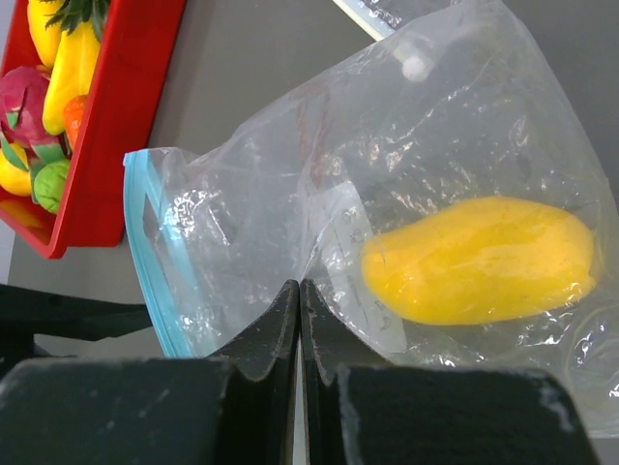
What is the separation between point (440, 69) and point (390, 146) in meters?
0.06

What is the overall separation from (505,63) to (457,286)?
0.14 meters

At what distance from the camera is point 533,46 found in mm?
219

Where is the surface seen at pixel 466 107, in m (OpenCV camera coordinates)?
(0.098, -0.080, 0.234)

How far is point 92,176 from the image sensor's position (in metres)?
0.39

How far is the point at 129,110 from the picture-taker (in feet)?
1.32

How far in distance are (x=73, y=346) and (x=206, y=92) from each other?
36.9 cm

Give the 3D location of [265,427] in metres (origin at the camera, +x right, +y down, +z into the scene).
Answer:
(-0.006, 0.027, 0.052)

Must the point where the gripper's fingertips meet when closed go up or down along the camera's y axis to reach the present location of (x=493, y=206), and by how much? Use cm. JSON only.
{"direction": "up", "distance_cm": 3.6}

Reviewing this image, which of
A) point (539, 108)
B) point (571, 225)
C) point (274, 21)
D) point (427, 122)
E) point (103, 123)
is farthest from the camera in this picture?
point (103, 123)

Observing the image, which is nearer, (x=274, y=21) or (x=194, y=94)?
(x=274, y=21)

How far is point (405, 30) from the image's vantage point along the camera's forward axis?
25.0 centimetres

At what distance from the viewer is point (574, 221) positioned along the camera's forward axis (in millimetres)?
186

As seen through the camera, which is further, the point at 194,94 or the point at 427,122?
the point at 194,94

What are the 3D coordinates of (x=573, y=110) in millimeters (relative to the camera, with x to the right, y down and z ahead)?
(146, -69, 207)

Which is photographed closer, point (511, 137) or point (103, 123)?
point (511, 137)

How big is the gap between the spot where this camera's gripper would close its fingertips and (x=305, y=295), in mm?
26

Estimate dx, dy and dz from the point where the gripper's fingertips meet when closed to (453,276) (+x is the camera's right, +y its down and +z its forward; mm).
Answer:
(81, 2, 55)

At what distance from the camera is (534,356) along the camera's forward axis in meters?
0.20

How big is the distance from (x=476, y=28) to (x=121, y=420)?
272 mm

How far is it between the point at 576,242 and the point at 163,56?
0.42 m

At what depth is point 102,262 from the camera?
47.0 cm

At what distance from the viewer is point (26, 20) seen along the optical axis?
51.9 cm

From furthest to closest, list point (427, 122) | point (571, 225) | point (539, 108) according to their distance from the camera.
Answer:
1. point (427, 122)
2. point (539, 108)
3. point (571, 225)

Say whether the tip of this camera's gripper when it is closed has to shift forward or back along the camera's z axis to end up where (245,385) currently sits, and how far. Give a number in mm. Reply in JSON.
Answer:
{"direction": "back", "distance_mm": 111}

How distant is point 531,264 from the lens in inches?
7.39

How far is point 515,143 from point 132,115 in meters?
0.37
